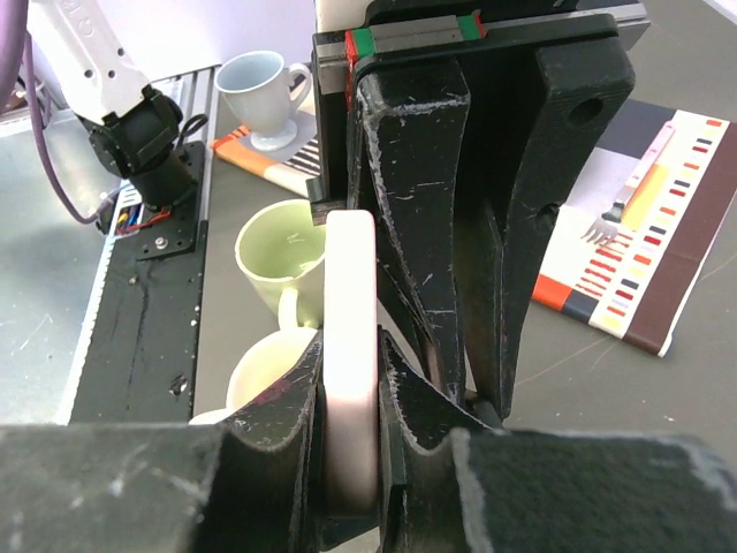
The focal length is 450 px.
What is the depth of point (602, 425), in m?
0.332
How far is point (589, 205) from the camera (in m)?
0.448
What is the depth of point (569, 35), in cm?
9.4
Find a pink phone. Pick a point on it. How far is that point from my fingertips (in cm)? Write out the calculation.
Where the fingertips would meet: at (357, 341), depth: about 14.9 cm
Pink phone: at (350, 265), depth: about 10.5 cm
Forward = object depth - fingertip depth = 10.5 - 14.9 = -4.4 cm
Right of the fingertips: about 0.0 cm
Down from the fingertips: about -2.4 cm
Total distance = sqrt(forward^2 + right^2 + down^2) = sqrt((-4.4)^2 + 0.0^2 + (-2.4)^2) = 5.0 cm
